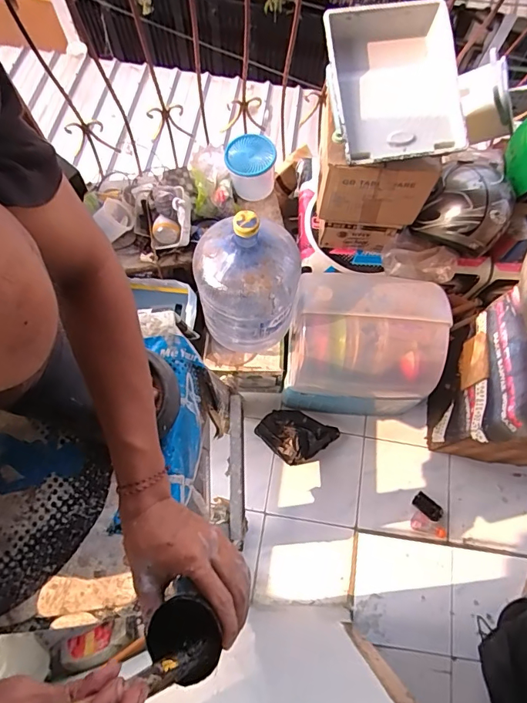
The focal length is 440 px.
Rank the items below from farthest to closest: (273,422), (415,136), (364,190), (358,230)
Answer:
(273,422), (358,230), (364,190), (415,136)

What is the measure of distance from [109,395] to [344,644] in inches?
38.12

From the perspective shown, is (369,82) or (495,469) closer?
(369,82)

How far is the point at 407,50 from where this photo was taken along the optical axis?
100.8cm

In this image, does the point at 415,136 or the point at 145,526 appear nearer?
the point at 145,526

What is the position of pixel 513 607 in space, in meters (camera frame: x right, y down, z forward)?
(0.674, 0.690, 1.192)

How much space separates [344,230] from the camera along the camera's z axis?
1.287 m

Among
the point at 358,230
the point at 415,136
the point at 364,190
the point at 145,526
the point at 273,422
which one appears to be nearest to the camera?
the point at 145,526

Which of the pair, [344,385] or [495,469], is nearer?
[344,385]

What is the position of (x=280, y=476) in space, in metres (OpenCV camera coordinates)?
(0.059, 0.420, 1.494)

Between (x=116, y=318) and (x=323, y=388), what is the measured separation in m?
0.998

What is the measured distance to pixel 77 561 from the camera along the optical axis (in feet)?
1.620

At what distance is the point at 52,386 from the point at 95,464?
108 mm

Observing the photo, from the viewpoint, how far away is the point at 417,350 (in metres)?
1.207

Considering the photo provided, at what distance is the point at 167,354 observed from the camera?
1.889 feet

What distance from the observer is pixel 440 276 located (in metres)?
1.277

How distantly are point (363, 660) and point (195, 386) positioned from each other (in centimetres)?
75.8

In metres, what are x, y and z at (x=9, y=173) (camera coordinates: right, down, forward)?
(-0.139, -0.098, 0.244)

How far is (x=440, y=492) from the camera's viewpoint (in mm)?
1465

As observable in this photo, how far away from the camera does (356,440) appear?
1.527m

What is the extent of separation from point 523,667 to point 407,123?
1.319 meters

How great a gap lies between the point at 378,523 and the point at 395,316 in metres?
0.703

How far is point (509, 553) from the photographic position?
4.582 feet
